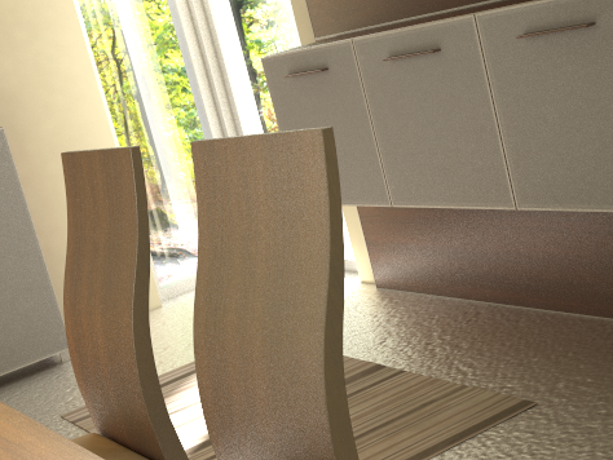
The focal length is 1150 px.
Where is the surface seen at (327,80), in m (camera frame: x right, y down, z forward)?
(0.07, -0.51, 3.91)

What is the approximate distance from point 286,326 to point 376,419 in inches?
71.1

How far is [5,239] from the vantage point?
15.3 feet

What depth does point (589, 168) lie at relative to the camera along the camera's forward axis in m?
3.00

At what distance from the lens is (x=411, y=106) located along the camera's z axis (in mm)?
3563

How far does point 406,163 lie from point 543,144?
0.65 meters

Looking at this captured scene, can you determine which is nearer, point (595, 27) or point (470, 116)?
point (595, 27)

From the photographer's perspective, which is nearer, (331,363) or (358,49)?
(331,363)

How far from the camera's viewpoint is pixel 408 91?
11.7ft

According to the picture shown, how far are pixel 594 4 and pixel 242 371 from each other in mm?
1616

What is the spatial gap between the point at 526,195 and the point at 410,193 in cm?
55

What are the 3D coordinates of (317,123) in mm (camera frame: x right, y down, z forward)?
(38, -375, 4053)

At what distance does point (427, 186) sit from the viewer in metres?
3.62

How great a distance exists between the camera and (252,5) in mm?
5171

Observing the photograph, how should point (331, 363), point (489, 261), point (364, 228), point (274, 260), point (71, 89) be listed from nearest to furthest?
point (331, 363) < point (274, 260) < point (489, 261) < point (364, 228) < point (71, 89)

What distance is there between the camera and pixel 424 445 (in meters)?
3.00

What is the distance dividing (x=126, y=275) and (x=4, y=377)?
307 cm

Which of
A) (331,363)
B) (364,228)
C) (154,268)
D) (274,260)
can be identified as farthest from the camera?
(154,268)

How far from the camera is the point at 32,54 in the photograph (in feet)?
16.6

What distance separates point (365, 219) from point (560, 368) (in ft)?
4.88

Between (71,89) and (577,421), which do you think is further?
(71,89)

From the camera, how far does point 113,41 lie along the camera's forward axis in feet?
17.6

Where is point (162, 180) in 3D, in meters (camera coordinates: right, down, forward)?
(-0.69, -0.24, 5.51)
